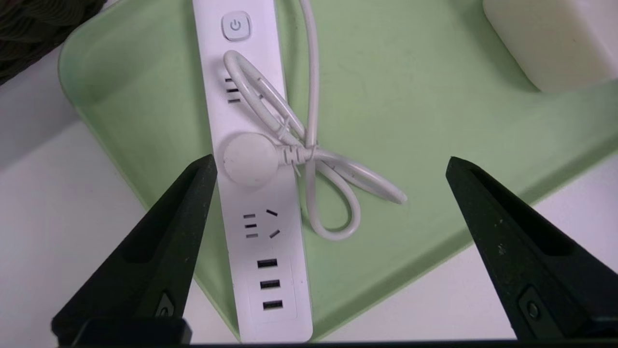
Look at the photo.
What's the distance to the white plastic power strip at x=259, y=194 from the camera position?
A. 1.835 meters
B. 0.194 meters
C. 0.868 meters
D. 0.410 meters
B.

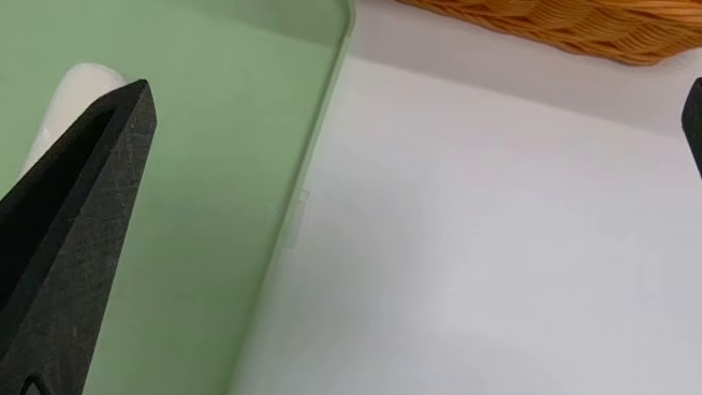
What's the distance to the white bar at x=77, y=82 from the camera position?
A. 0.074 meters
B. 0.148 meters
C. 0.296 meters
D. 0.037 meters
C.

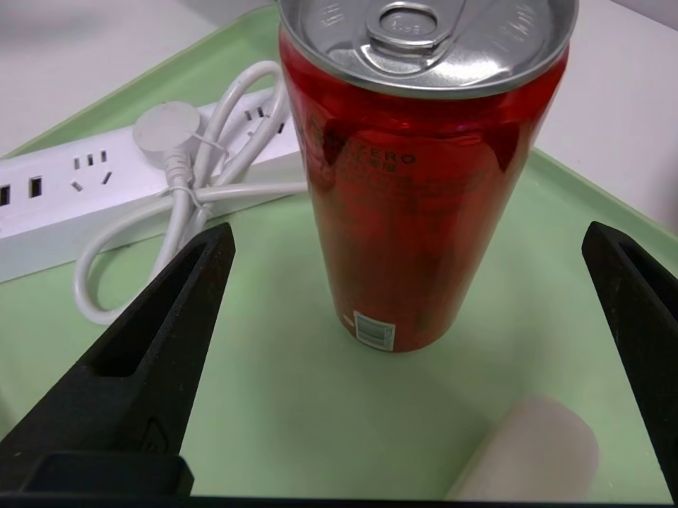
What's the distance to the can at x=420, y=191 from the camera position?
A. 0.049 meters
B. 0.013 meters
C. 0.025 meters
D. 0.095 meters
D.

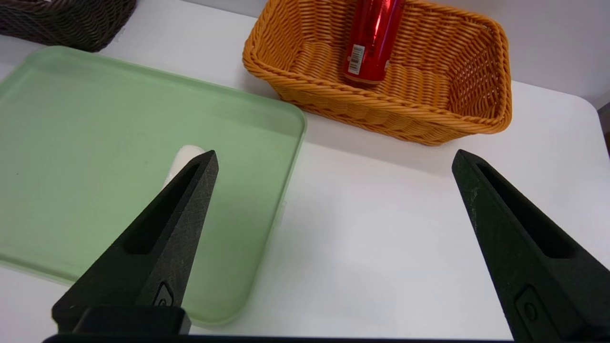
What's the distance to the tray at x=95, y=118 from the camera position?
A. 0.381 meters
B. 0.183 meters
A.

